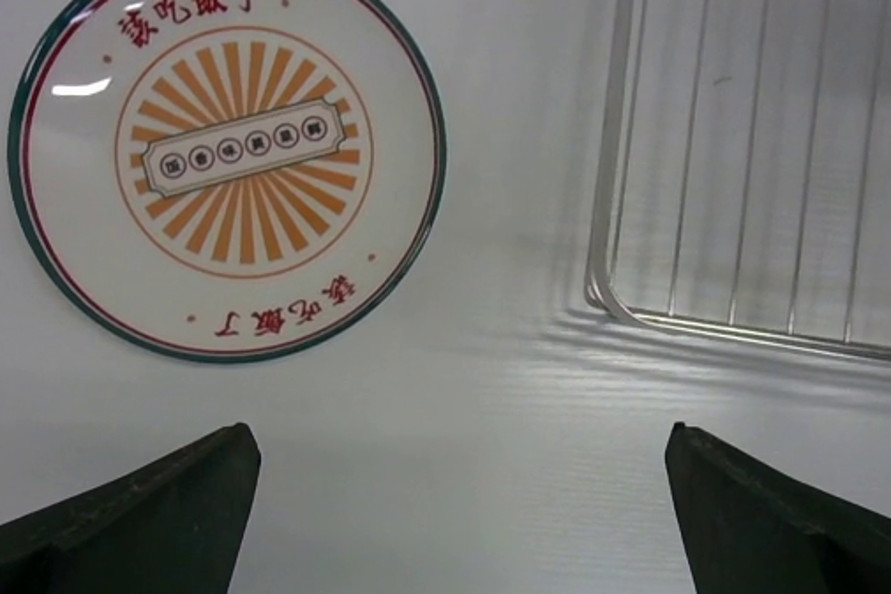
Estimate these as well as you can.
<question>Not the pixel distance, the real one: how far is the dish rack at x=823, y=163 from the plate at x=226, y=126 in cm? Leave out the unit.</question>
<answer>30.3</answer>
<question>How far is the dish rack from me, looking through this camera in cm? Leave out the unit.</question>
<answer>35.8</answer>
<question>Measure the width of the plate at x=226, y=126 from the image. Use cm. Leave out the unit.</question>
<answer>19.9</answer>
